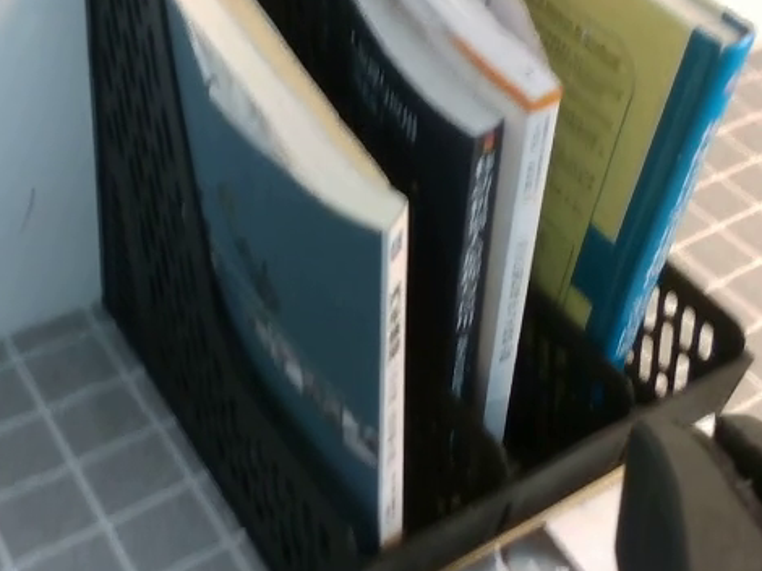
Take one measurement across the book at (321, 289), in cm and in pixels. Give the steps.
Real span ≈ 22.4 cm
Opposite edges: (262, 11), (375, 545)
Apparent span = sqrt((375 - 262)^2 + (545 - 11)^2) = 546 px
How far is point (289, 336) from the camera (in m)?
0.391
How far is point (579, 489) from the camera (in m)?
0.482
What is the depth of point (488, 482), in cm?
45.0
